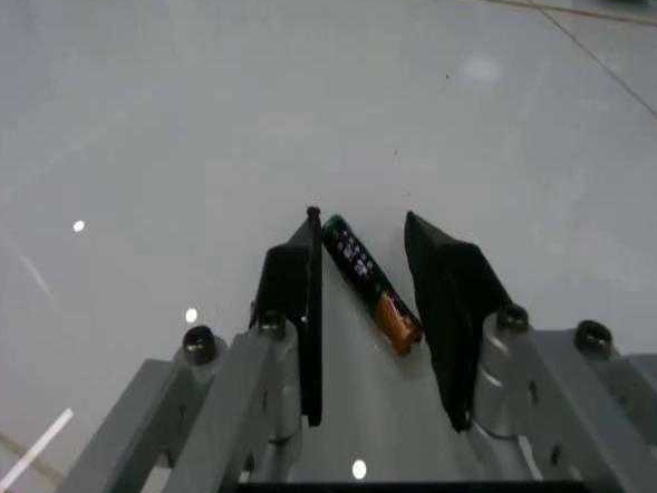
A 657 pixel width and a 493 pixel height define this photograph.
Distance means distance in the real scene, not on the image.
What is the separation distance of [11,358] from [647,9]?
14.62 inches

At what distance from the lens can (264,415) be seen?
8.0 centimetres

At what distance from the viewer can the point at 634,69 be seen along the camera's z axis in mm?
202

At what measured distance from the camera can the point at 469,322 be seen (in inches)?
3.52

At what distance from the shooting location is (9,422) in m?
0.108

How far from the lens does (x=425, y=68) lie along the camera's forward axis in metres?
0.206

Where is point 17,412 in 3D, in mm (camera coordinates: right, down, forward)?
(-95, 38, 110)

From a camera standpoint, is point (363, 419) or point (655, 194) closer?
point (363, 419)

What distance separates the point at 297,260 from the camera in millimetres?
106

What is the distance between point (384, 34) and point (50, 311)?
207 millimetres

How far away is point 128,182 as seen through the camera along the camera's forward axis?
6.38 inches

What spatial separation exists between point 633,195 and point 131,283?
0.204m

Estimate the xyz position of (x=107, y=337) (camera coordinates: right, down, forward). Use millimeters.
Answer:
(-75, 23, 122)

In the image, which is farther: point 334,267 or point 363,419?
point 334,267

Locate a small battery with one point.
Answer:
[369,286]

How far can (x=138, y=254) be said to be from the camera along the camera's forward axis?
14.0 centimetres

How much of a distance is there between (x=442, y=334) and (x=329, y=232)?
0.051m

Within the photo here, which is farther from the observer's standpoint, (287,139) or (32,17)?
(32,17)
